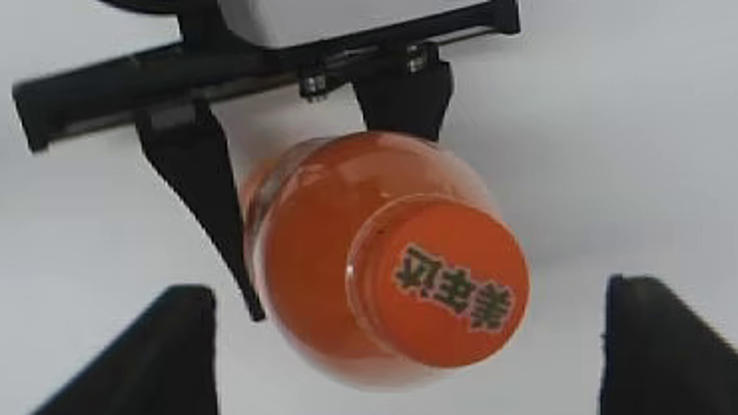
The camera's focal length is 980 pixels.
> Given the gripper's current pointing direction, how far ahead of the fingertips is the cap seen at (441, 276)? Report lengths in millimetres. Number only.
49
